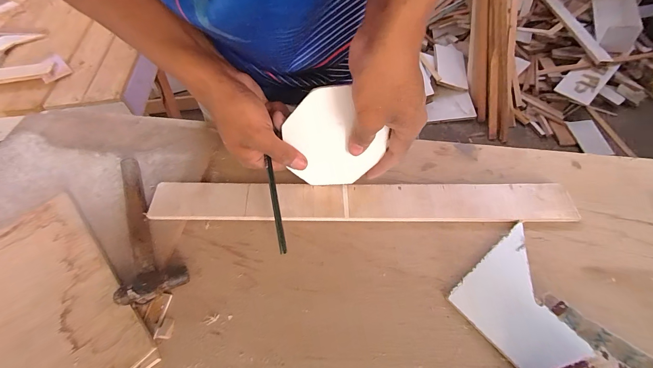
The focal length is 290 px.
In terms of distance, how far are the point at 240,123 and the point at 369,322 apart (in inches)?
9.07

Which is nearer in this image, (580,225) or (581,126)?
(580,225)

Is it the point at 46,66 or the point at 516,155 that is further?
the point at 46,66

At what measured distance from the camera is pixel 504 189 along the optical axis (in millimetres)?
349

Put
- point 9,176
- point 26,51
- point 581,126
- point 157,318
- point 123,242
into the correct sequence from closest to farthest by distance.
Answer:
point 157,318 → point 123,242 → point 9,176 → point 26,51 → point 581,126

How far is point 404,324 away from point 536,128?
5.194 ft

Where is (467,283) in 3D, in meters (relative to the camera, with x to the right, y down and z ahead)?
(0.142, 0.099, 0.292)

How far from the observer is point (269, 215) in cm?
33.4

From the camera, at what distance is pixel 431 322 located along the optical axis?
280mm

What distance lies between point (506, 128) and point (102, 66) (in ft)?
5.33

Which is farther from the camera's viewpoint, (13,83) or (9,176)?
(13,83)

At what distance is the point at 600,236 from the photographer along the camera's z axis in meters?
0.32

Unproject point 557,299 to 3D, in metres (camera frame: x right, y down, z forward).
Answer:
(0.226, 0.113, 0.285)

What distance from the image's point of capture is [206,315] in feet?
0.95

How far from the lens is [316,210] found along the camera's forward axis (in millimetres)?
336

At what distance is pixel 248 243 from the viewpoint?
13.14 inches

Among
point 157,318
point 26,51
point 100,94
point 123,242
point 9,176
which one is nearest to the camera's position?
point 157,318

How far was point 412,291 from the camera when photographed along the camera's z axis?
29.7cm

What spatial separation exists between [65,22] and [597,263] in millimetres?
1402

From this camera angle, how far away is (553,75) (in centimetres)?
157.1

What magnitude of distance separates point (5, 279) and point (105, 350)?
147 millimetres

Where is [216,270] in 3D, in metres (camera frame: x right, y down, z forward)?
(-0.120, 0.095, 0.318)

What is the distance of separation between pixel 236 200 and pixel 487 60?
4.989 feet
